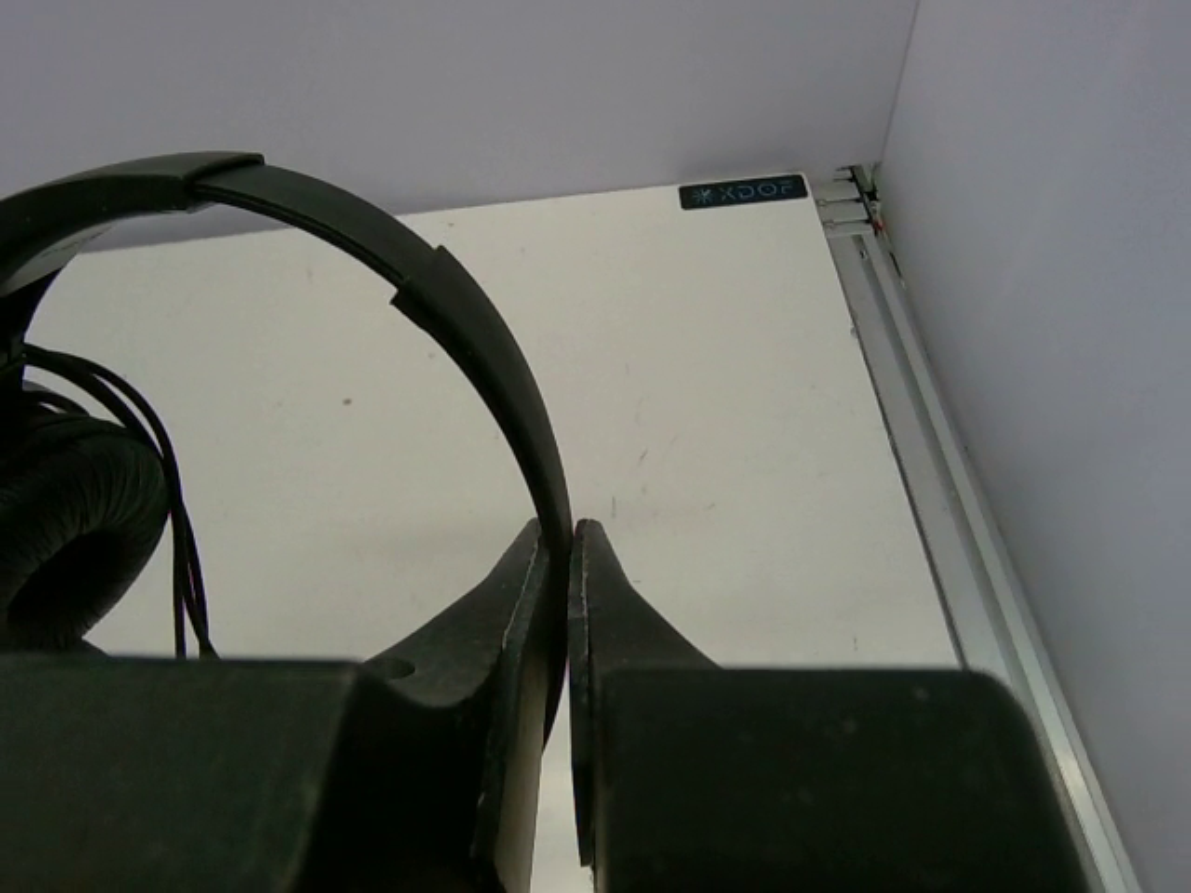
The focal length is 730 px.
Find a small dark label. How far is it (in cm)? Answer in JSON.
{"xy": [745, 192], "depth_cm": 64.6}
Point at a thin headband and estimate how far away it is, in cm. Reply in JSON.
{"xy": [373, 224], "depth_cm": 10.6}
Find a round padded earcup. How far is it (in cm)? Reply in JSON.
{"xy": [66, 521], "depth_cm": 14.4}
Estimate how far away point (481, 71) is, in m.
0.580
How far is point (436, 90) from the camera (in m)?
0.590
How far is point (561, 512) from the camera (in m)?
0.123
